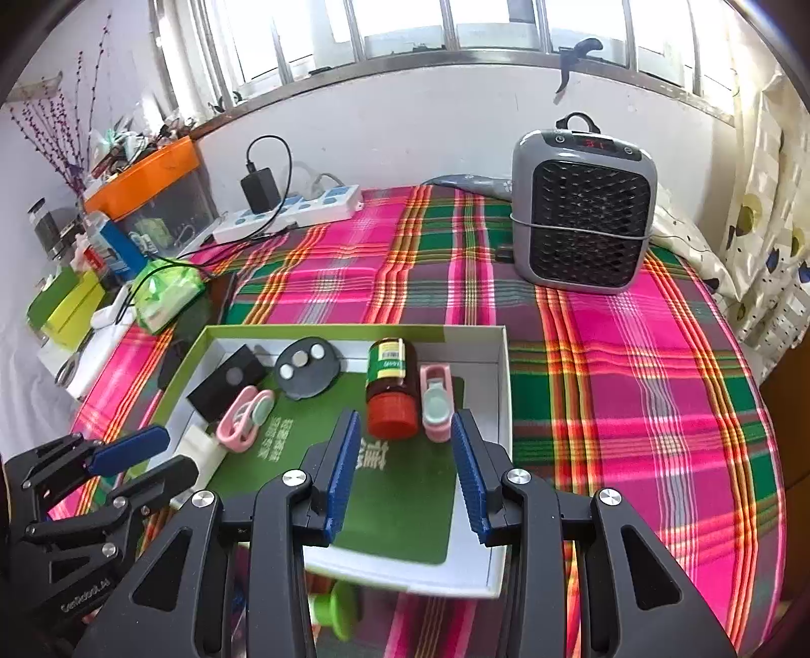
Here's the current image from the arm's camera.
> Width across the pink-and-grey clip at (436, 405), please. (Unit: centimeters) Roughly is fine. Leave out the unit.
2
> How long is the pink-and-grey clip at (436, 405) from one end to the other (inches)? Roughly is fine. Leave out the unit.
2
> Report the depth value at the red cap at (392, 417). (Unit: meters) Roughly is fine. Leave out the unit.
0.16
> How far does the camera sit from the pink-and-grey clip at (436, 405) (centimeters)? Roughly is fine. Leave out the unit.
16
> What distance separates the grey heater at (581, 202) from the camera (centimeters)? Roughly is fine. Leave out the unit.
18
